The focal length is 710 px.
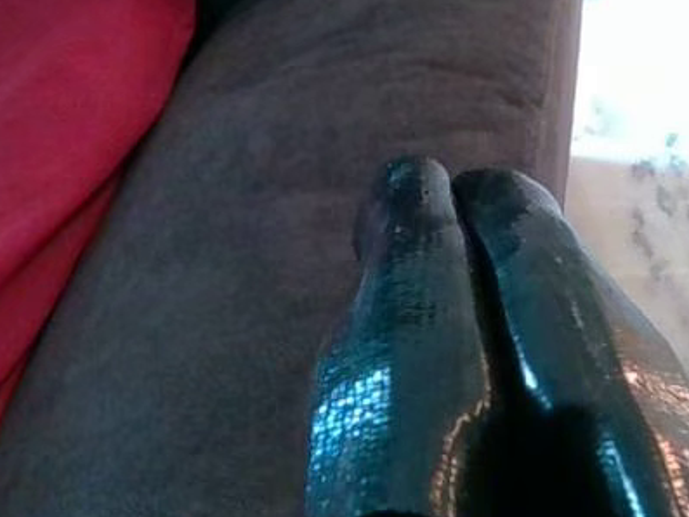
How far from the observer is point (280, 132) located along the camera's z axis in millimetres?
317

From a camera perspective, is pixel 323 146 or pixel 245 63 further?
pixel 245 63

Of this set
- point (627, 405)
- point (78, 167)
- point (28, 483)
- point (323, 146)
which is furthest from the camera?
point (78, 167)

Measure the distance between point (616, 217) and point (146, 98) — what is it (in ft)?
2.150

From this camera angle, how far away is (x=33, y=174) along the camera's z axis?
35.2 centimetres

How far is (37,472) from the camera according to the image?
0.263 meters

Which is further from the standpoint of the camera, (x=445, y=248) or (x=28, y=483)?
(x=28, y=483)

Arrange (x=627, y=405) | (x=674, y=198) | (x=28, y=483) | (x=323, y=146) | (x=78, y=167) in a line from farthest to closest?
(x=674, y=198), (x=78, y=167), (x=323, y=146), (x=28, y=483), (x=627, y=405)

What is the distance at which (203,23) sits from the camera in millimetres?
467

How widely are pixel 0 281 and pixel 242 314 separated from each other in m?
0.131

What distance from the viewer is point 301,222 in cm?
27.9

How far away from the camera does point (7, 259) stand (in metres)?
0.325

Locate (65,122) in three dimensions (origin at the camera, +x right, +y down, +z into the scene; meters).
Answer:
(-0.147, -0.073, 0.371)

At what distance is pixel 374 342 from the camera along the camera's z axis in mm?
59

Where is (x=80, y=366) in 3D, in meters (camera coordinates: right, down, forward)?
(-0.104, 0.042, 0.286)

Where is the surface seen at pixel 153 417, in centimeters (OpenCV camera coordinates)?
(-6.5, 5.4, 25.0)

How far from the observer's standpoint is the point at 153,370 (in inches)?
10.33

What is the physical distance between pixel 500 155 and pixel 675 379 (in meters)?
0.258

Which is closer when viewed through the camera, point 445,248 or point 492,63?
point 445,248

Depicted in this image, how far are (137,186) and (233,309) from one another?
125mm

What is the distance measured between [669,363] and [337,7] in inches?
13.70

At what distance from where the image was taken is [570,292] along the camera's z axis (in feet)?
0.206

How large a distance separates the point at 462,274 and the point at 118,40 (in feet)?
1.287
